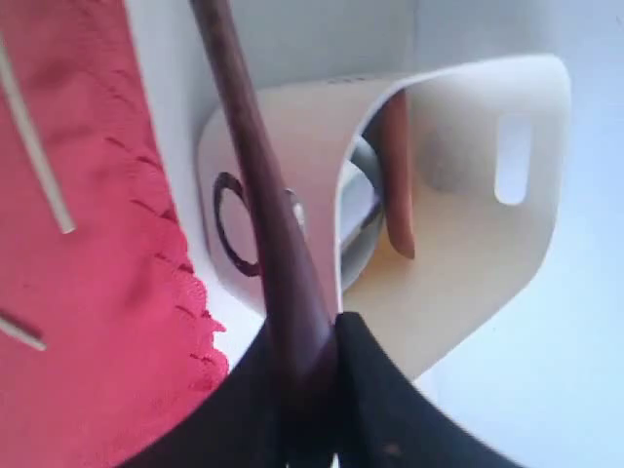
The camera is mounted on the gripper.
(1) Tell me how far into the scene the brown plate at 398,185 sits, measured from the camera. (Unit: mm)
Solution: Looks like 370 millimeters.
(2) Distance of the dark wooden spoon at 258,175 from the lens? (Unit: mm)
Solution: 115 millimeters or so.
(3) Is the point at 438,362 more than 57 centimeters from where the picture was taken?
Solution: no
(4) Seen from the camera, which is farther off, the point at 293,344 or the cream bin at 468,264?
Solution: I'd go with the cream bin at 468,264.
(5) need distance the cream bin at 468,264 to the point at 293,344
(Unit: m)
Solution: Estimated: 0.333 meters.
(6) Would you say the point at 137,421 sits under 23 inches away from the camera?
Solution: yes
